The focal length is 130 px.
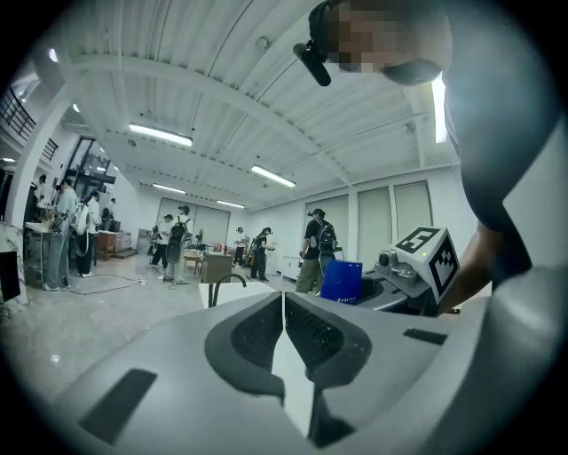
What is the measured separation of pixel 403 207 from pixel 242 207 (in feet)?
17.630

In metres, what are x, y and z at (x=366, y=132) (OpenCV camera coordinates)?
(1.239, -1.423, 1.570)

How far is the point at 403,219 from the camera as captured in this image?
2.504 m

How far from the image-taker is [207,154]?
271.2cm

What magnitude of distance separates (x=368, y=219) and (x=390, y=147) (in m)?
1.775

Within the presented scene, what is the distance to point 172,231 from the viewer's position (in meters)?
2.447

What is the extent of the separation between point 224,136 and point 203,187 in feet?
10.056

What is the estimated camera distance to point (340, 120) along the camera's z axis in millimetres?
1661

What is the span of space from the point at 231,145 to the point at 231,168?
3.073 feet

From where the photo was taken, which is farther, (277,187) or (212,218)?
(212,218)

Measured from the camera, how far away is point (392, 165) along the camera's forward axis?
241.2 cm

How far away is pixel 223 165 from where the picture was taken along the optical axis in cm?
316.4

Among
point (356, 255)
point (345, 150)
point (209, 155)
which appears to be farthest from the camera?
point (356, 255)

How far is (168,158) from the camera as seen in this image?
8.906ft

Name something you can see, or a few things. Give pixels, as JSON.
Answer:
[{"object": "blue box", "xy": [342, 283]}]

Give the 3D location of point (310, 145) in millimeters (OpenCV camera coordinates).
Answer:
(497, -1520, 2213)

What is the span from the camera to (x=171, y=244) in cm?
241.5

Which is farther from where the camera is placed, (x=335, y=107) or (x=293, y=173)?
(x=293, y=173)
